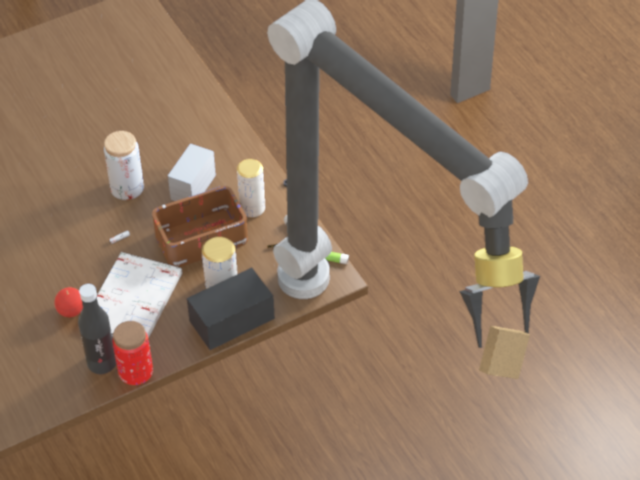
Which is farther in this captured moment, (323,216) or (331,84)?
(331,84)

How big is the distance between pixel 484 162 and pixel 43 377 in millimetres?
1010

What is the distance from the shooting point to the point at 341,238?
441.5cm

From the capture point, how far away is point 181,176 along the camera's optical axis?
3.45 metres

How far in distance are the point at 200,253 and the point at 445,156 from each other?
762mm

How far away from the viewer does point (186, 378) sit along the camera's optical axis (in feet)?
13.53

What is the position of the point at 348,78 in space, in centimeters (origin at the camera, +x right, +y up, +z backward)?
(4.9, 27.8, -279.1)

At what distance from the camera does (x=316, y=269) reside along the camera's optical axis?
3.31 metres

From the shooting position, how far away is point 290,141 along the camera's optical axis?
3.00 metres

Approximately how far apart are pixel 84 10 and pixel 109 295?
89.4 centimetres

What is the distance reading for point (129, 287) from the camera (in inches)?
131.22

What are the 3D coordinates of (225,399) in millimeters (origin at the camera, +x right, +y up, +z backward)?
(-238, -401, -4080)

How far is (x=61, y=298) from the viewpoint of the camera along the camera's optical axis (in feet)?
10.72

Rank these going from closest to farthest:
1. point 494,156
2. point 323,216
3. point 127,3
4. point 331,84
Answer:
point 494,156 → point 127,3 → point 323,216 → point 331,84

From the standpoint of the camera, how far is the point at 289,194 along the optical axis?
312.3 centimetres

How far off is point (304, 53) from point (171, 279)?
2.450ft

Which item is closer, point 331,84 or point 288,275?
point 288,275

